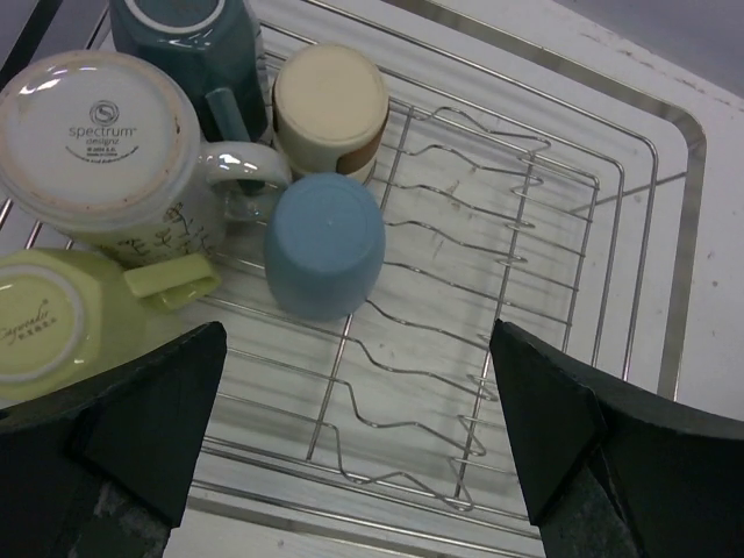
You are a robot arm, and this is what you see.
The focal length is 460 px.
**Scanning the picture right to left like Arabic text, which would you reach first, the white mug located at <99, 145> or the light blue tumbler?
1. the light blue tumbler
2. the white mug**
1

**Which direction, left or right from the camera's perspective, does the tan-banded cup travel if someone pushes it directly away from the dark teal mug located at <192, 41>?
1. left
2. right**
2

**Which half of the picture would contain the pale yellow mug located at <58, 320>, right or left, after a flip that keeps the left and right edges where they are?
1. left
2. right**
1

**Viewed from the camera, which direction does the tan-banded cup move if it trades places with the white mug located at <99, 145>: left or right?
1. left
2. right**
1

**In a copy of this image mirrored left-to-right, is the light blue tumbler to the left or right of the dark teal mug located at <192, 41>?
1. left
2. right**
1

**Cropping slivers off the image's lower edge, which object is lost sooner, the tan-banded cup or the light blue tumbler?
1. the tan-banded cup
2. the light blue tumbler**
2

